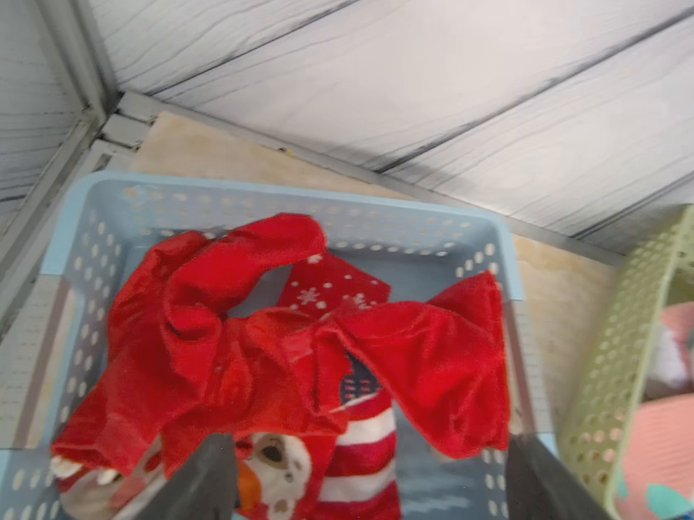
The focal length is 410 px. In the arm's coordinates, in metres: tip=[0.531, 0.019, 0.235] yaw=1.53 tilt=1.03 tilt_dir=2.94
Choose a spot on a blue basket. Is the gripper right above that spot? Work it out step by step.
Blue basket: pixel (482, 231)
Spot straight below the gripper: (274, 463)
Error right in the image ≈ 0.139 m
Error up in the image ≈ 0.146 m
Image right, in the arm's axes = (cos(yaw), sin(yaw)) = (cos(1.53), sin(1.53)) = (0.041, 0.999)
Image up, in the arm's axes = (-sin(yaw), cos(yaw)) = (-0.999, 0.041)
Move = error right × image right + error up × image up = 0.139 × (0.041, 0.999) + 0.146 × (-0.999, 0.041) = (-0.140, 0.145) m
Goal = tip + move = (0.531, 0.019) + (-0.140, 0.145) = (0.391, 0.164) m
Length of the move = √((-0.140)² + 0.145²) = 0.202 m
Lined up (within 0.02 m)? 0.202 ≥ 0.02, so no
